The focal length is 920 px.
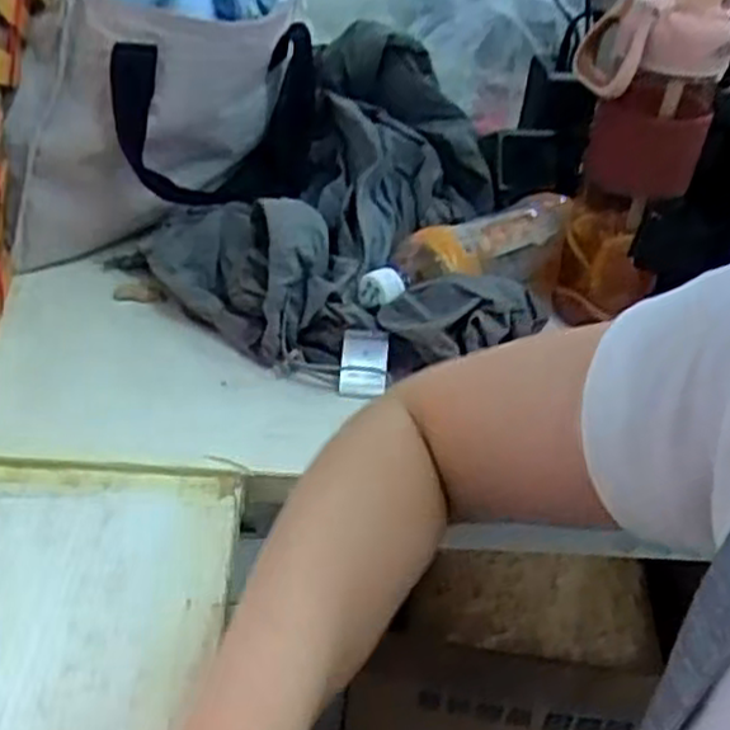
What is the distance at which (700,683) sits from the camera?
287 millimetres

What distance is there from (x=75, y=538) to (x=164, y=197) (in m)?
0.291

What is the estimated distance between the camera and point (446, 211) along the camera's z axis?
728mm

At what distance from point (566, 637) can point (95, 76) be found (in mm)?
698

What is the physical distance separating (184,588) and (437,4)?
1.889ft

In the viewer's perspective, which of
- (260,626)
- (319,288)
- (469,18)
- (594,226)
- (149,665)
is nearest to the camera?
(260,626)

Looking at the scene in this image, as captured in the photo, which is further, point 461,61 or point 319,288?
point 461,61

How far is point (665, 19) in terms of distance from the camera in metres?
0.579

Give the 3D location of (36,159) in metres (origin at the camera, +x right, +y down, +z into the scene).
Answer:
(-0.234, -0.145, 0.667)

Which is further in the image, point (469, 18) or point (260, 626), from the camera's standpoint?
point (469, 18)

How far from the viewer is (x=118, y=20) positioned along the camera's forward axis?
2.102 feet

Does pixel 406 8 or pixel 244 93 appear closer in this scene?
pixel 244 93

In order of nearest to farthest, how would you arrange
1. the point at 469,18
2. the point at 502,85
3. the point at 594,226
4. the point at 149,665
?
the point at 149,665 → the point at 594,226 → the point at 469,18 → the point at 502,85

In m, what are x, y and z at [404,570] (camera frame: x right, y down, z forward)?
(0.017, 0.087, 0.388)

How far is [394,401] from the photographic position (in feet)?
1.376

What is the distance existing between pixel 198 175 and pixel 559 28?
36.6 cm

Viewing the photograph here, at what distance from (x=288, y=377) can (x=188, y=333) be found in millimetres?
83

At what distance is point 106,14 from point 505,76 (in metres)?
0.419

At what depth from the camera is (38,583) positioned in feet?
1.515

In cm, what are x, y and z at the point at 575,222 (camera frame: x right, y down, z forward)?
(15.6, -10.5, 69.6)

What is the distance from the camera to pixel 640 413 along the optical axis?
322 mm

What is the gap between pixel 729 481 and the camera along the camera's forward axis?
0.288 m

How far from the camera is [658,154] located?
649 millimetres
